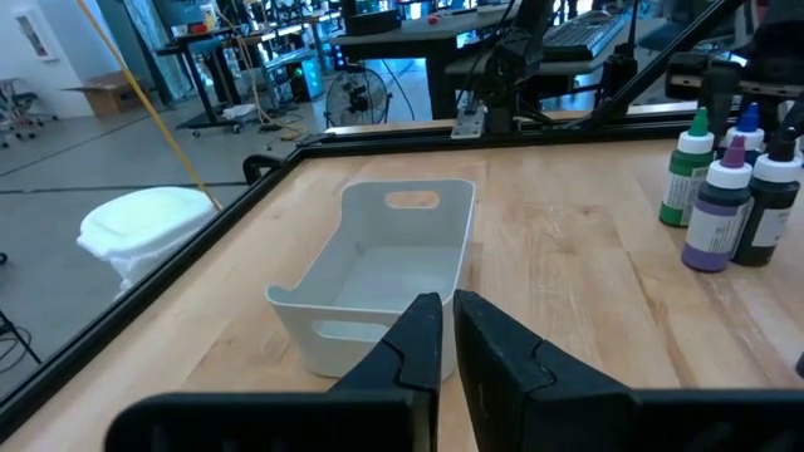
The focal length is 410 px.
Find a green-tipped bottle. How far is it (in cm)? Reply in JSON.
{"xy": [691, 158], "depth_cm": 38.8}
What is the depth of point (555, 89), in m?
0.966
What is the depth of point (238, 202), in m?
0.627
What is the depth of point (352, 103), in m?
3.341
